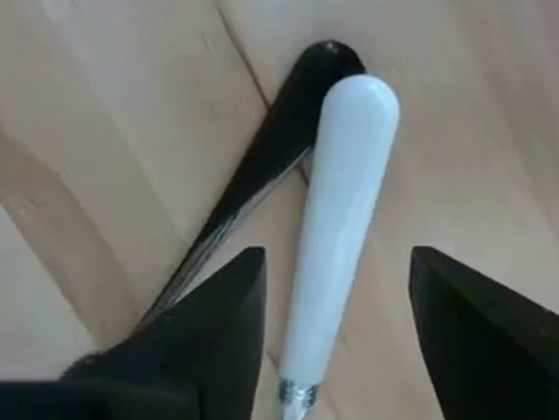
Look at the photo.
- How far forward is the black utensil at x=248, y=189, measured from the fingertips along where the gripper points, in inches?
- About 1.3 in, forward only.
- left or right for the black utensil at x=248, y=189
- I'm going with left.
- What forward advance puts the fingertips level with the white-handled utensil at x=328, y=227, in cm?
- Approx. 2.1 cm.
